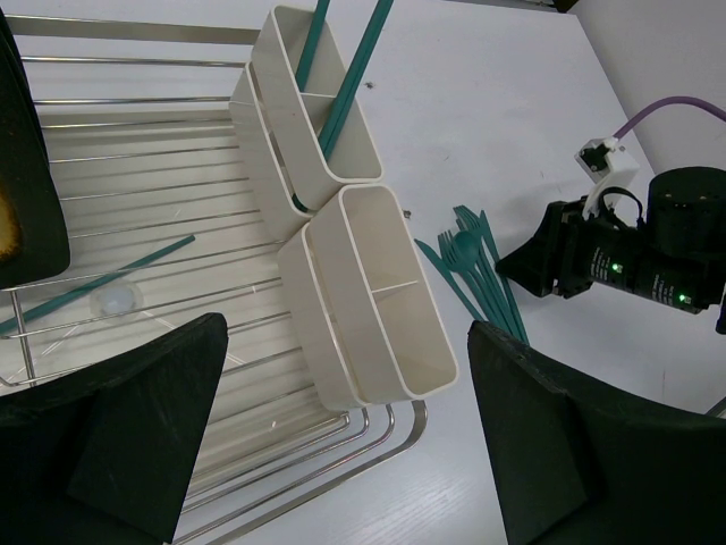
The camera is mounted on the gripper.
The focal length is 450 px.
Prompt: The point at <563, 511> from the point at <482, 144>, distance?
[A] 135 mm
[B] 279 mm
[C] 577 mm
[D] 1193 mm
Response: C

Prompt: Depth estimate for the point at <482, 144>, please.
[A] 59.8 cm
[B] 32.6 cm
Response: A

